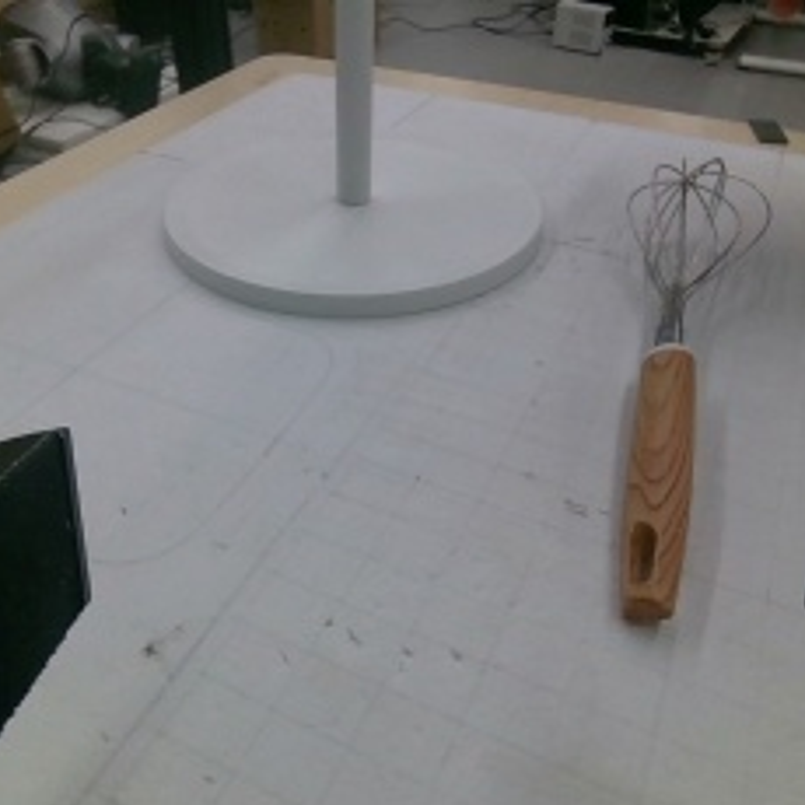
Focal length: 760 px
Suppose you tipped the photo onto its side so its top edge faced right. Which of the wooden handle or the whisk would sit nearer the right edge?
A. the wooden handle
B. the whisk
B

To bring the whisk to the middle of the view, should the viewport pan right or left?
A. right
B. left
A

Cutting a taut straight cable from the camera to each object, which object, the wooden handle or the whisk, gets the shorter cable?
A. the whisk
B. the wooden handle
B

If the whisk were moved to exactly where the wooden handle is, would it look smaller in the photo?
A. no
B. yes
A

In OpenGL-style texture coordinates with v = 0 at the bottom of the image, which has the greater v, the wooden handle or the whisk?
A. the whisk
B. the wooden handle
A

